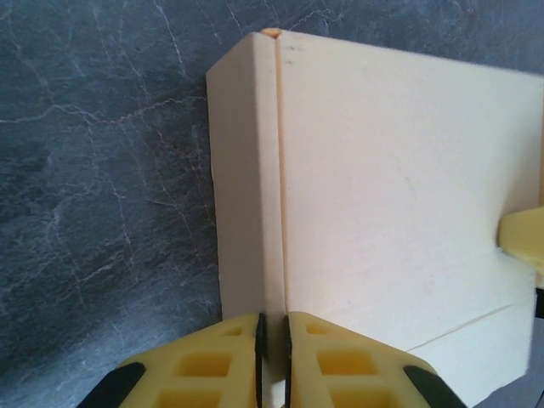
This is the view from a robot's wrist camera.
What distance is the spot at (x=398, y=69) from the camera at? ~10.7 cm
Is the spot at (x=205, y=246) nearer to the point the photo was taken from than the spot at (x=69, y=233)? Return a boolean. false
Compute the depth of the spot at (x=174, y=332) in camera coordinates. ~11.3 cm
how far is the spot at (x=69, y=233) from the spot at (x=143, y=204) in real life ~2.2 cm
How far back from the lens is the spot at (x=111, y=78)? ~9.6 cm
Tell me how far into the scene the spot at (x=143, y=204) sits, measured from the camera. ~10.4 cm
